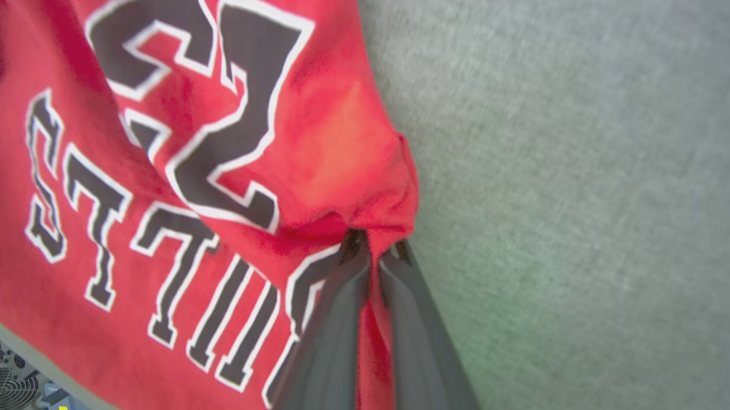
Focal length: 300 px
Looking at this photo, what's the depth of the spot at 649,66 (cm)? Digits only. 10
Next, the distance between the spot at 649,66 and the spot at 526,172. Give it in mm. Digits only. 57
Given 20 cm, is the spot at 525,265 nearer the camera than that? Yes.
